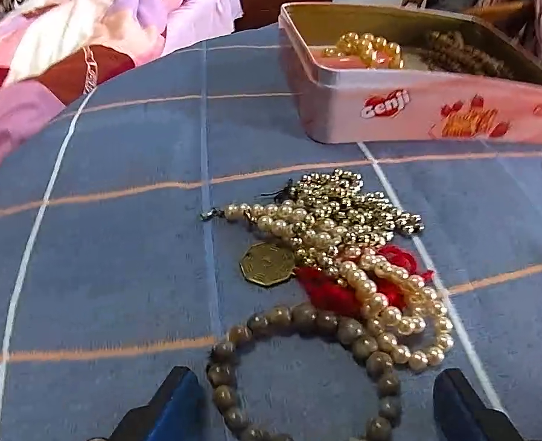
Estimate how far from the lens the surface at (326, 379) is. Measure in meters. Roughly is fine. 0.12 m
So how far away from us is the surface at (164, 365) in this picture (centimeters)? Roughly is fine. 12 cm
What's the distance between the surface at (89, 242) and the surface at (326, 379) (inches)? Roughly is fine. 5 in
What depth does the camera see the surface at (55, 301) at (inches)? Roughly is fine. 5 in
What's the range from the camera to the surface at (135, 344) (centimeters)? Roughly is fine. 12 cm
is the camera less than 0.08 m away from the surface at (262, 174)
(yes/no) no
